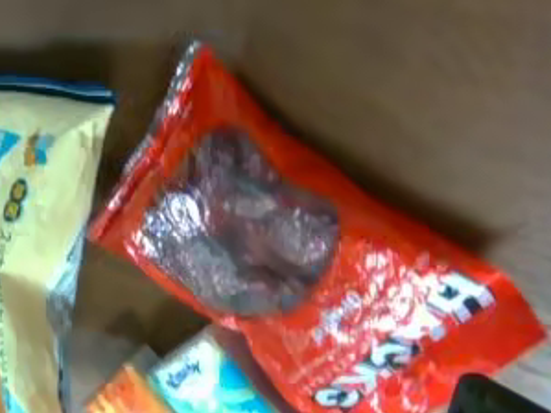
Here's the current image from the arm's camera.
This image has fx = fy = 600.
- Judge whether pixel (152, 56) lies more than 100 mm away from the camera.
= yep
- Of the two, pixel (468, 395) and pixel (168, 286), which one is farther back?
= pixel (168, 286)
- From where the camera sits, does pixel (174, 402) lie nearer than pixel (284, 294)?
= nope
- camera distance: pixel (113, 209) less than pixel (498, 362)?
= nope
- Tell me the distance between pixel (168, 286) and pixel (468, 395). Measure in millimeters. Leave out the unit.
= 198
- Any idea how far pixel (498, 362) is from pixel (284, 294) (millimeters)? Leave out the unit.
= 78
